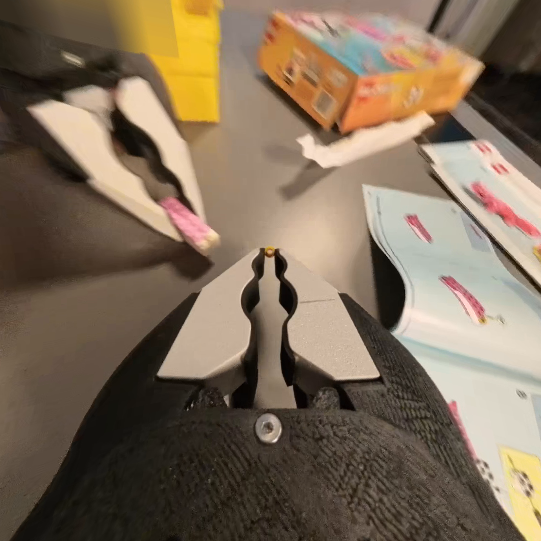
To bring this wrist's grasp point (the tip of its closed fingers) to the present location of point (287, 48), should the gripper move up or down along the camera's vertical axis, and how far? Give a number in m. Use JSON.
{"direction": "up", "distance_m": 0.289}

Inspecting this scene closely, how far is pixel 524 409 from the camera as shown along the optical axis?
0.508ft

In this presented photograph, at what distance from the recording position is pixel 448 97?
35.9 centimetres

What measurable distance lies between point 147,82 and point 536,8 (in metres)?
3.875

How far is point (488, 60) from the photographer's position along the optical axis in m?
2.488

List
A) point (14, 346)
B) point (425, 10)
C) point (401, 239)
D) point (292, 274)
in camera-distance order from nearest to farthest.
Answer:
point (292, 274), point (14, 346), point (401, 239), point (425, 10)

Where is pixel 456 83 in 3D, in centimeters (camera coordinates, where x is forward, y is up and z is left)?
(34.2, 28.1, -28.0)

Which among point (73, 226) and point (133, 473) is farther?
point (73, 226)

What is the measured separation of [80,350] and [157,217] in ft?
0.323

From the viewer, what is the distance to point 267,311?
0.563 feet

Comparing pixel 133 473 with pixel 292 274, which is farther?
pixel 292 274

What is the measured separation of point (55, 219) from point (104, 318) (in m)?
0.106

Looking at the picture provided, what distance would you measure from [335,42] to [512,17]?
364.5 centimetres

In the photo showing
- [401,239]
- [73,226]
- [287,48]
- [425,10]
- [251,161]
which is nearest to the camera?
[73,226]

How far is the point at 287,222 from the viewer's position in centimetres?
21.9

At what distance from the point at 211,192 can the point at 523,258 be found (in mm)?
318

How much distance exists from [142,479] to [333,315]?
6.7cm

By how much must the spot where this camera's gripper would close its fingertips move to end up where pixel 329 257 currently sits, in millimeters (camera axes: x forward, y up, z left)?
(50, -2, -53)

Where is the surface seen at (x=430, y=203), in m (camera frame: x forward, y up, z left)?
(0.258, 0.076, -0.182)

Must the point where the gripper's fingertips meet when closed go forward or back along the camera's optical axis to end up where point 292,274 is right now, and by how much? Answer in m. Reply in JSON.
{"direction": "back", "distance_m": 0.046}

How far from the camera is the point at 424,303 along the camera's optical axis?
15.6cm

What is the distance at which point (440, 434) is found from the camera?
0.172 ft

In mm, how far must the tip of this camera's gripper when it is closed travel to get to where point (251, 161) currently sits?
154

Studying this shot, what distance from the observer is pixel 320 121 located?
0.290 m

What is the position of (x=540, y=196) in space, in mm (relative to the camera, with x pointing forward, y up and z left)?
(285, 93, -338)

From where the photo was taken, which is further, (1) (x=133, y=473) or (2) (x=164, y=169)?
(2) (x=164, y=169)

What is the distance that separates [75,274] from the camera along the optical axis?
168 mm
